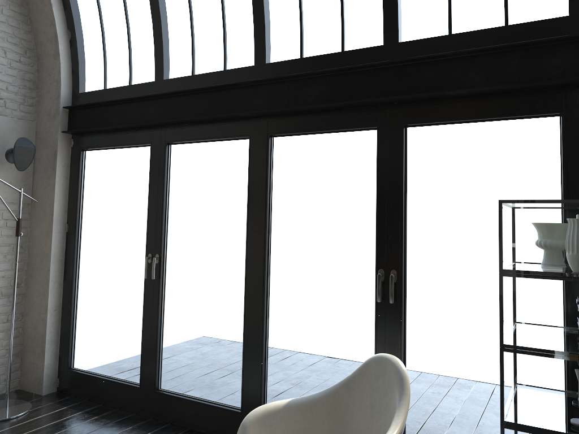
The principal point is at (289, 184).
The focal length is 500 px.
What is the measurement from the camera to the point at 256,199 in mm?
3703

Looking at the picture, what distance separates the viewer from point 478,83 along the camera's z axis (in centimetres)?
297

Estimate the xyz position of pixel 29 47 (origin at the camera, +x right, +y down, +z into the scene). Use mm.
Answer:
(-2492, -1309, 4789)

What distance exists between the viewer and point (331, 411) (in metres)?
2.58

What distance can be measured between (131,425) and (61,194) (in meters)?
2.15

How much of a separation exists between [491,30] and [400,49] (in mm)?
553

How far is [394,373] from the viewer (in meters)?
2.42

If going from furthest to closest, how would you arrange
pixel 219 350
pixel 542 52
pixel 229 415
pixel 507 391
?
pixel 219 350 > pixel 507 391 > pixel 229 415 > pixel 542 52

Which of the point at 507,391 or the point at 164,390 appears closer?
the point at 164,390

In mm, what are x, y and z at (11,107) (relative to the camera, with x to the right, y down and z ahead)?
(-2571, -717, 4630)

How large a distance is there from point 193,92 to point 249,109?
57cm

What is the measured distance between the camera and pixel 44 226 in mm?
4657

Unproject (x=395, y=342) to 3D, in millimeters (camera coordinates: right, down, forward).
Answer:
(661, 986, 3118)

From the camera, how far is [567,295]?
2.69 m

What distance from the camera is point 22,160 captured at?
4461mm

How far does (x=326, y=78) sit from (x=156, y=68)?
163 centimetres

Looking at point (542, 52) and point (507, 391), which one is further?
point (507, 391)

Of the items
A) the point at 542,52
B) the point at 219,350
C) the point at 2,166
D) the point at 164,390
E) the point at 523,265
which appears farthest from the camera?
the point at 219,350

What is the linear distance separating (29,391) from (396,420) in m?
3.79

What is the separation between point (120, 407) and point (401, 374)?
9.31ft

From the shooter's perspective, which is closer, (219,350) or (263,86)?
(263,86)

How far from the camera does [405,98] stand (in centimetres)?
315

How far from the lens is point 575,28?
2763 millimetres
